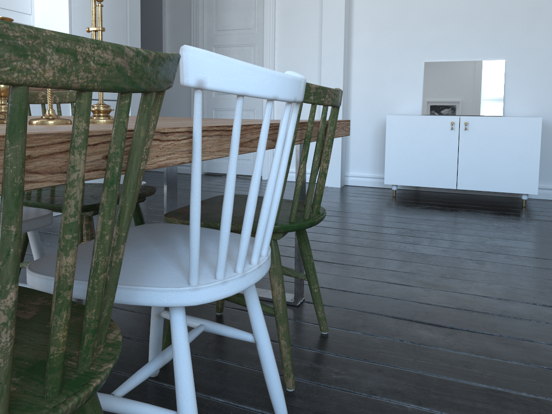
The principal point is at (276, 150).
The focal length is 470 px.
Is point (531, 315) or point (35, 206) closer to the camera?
point (35, 206)

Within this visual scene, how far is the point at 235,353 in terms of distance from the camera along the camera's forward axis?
1.46 meters

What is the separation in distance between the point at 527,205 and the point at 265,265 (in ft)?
11.9

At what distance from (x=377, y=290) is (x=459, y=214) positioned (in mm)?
1804

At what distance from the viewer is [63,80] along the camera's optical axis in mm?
420

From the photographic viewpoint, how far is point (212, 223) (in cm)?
129

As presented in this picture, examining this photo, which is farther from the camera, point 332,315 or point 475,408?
point 332,315

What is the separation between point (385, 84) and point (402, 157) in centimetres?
91

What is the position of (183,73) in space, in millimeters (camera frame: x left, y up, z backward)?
(141, 118, -721)

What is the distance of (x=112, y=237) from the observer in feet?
1.95

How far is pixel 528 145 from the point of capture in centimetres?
375

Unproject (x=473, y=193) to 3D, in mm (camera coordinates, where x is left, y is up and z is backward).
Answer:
(-1844, -405, -4431)

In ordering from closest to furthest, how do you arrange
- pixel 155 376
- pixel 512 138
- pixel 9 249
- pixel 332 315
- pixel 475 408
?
pixel 9 249, pixel 475 408, pixel 155 376, pixel 332 315, pixel 512 138

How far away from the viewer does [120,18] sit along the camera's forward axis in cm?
371

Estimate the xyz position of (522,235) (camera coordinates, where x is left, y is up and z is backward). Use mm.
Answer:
(-1524, -529, -2940)

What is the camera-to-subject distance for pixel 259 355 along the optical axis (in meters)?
1.13

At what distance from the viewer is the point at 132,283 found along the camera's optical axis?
32.7 inches

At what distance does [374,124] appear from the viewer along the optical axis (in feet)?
15.6

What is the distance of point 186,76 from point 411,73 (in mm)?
4180

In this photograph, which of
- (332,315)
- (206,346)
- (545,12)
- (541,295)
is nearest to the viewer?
(206,346)

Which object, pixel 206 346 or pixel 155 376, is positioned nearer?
pixel 155 376

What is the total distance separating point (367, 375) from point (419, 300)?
0.63m

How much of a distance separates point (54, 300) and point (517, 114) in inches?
177
